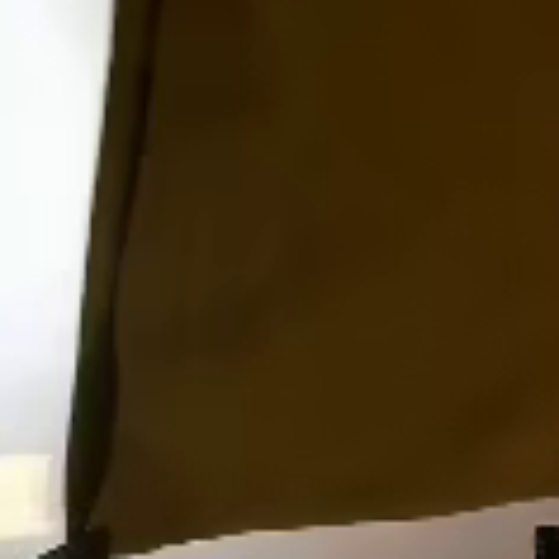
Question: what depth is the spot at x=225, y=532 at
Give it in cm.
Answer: Around 24.5 centimetres

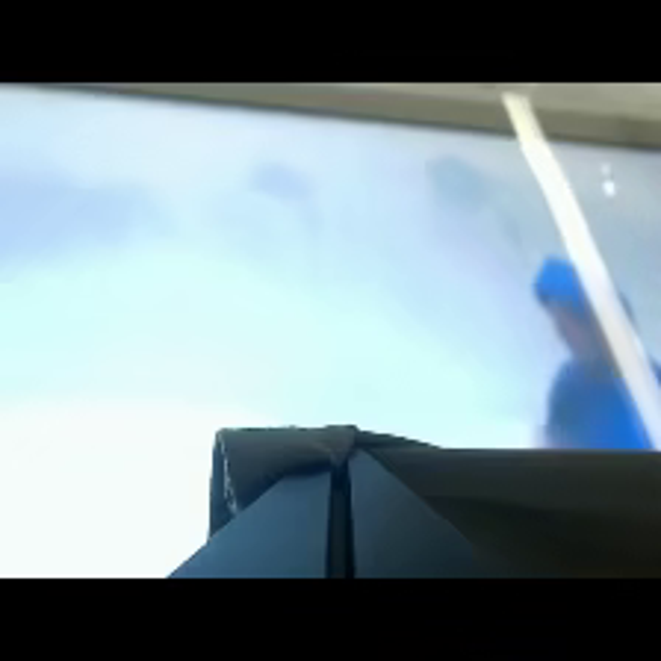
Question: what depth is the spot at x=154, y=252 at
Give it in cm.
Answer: Around 54.9 centimetres

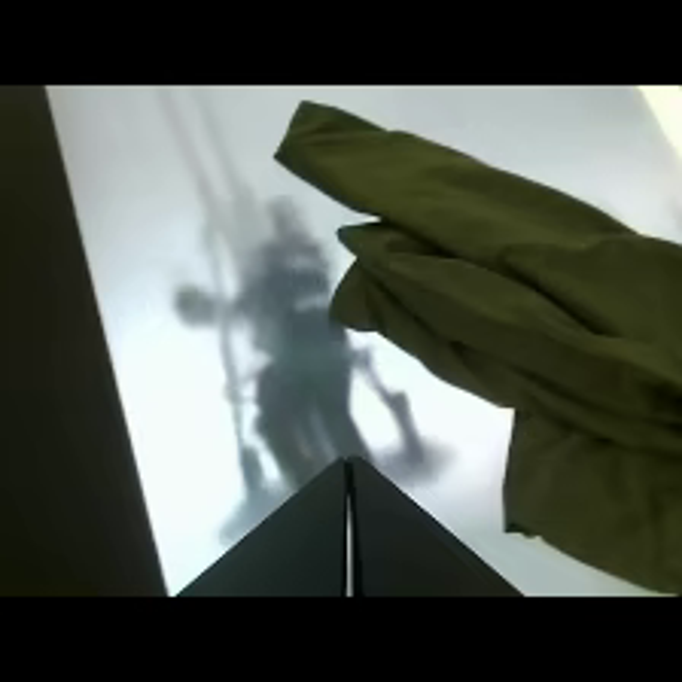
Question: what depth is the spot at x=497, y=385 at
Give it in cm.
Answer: Around 51.0 centimetres

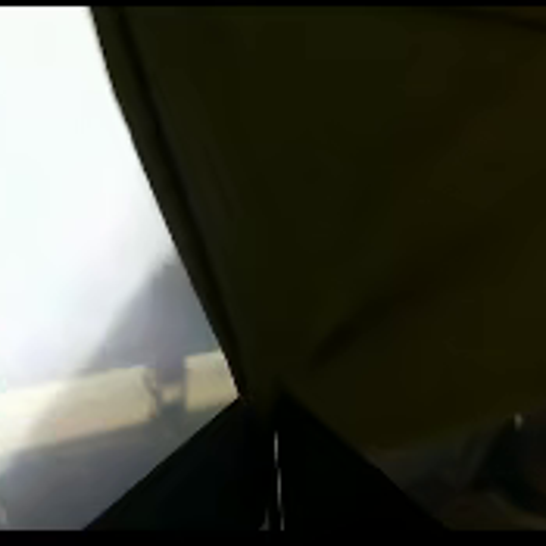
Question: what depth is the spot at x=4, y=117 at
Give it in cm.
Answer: Around 20.7 centimetres

